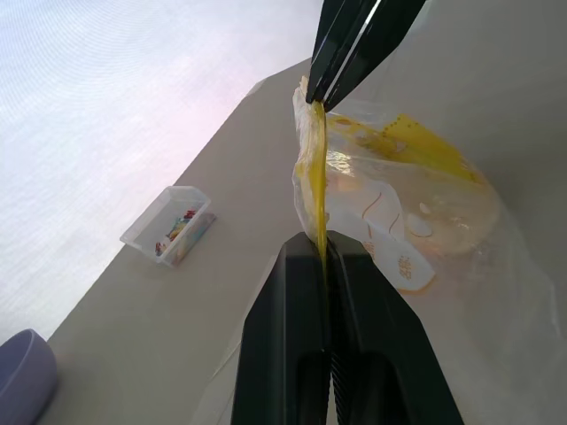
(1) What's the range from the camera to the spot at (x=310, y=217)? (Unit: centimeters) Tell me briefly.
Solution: The spot at (x=310, y=217) sits 9.2 centimetres from the camera.
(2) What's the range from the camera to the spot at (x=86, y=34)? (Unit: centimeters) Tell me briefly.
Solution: The spot at (x=86, y=34) sits 71.3 centimetres from the camera.
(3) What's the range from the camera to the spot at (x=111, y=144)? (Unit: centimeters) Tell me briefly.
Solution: The spot at (x=111, y=144) sits 75.6 centimetres from the camera.
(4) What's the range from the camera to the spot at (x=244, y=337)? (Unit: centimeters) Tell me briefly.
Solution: The spot at (x=244, y=337) sits 6.4 centimetres from the camera.
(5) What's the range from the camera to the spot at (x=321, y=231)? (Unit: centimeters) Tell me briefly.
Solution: The spot at (x=321, y=231) sits 8.7 centimetres from the camera.
